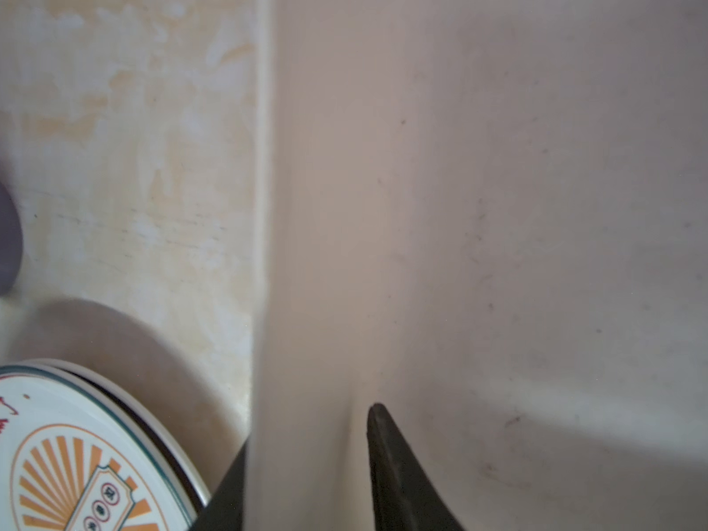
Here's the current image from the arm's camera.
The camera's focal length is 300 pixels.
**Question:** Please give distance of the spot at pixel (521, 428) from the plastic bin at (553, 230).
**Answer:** 64 millimetres.

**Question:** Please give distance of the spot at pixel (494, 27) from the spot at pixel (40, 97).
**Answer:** 201 millimetres.

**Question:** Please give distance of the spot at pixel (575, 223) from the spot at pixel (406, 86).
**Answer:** 67 millimetres.

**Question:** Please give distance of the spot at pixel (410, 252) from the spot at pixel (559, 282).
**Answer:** 46 millimetres.

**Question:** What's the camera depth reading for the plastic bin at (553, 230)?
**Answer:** 100 millimetres.

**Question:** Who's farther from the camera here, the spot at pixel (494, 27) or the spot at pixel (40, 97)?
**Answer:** The spot at pixel (40, 97).

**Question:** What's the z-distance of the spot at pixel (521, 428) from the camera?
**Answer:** 111 millimetres.

